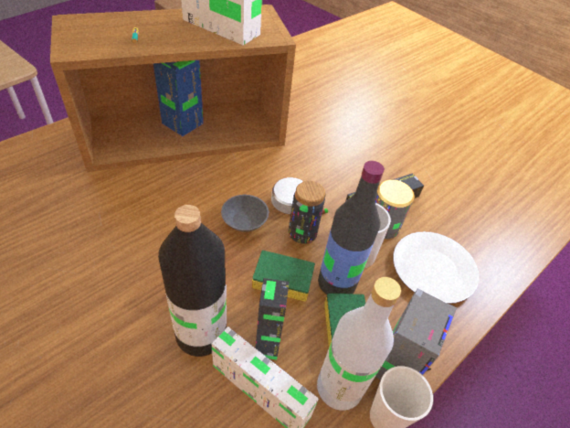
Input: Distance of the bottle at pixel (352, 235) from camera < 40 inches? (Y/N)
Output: Y
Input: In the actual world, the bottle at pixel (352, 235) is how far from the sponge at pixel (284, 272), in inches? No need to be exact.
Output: 7 inches
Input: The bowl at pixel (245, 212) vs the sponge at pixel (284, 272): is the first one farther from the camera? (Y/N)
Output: Y
